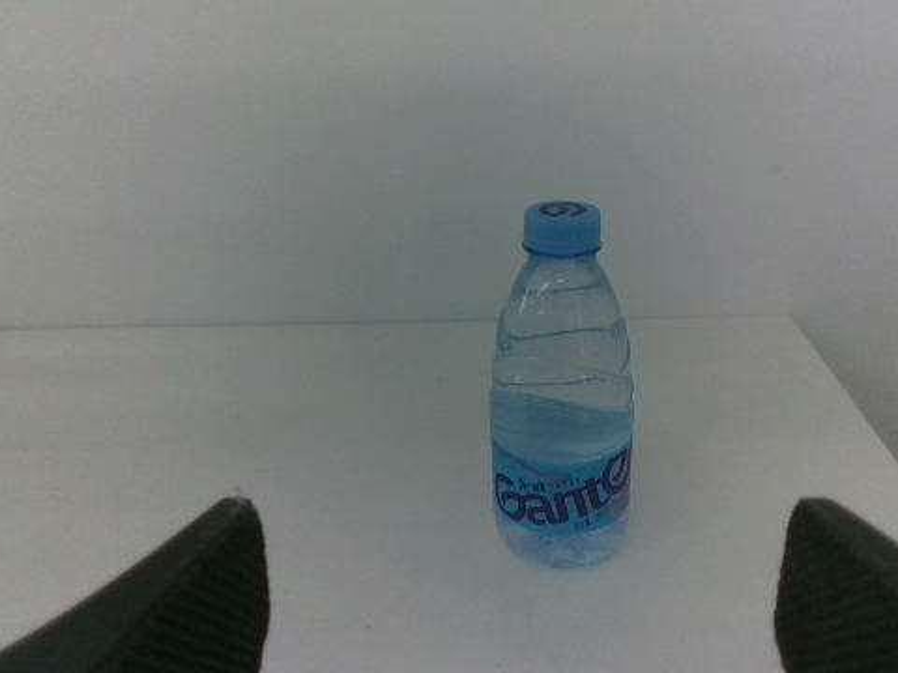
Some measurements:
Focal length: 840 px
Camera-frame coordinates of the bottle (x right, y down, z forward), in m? 0.039, 0.009, 0.352
